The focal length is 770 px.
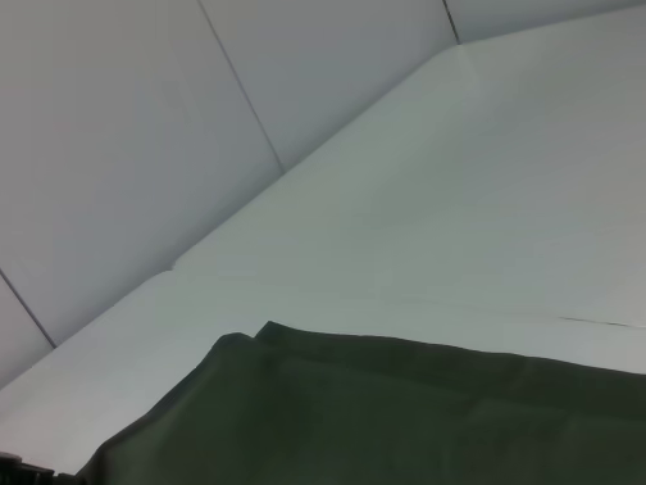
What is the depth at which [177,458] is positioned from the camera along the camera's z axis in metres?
0.528

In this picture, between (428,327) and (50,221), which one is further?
(50,221)

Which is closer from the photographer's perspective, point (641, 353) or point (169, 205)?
point (641, 353)

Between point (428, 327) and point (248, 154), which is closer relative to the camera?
point (428, 327)

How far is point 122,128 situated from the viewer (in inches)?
35.79

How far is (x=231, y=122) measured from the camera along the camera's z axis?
100.0 centimetres

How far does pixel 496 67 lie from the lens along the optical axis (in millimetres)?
1024

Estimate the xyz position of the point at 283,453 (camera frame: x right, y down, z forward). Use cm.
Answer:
(-2.5, 13.7, 49.9)

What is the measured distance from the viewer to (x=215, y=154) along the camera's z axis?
0.993m

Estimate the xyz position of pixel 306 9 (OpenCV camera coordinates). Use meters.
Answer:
(-0.022, -0.310, 1.049)

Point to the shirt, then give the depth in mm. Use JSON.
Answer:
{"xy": [426, 457], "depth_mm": 440}

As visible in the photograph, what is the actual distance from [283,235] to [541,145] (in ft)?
0.930

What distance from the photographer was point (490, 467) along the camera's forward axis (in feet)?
1.349

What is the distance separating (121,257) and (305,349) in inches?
15.83

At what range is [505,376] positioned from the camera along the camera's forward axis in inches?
18.47

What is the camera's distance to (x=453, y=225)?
681 mm

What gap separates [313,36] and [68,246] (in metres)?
0.434

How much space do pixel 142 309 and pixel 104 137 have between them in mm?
207
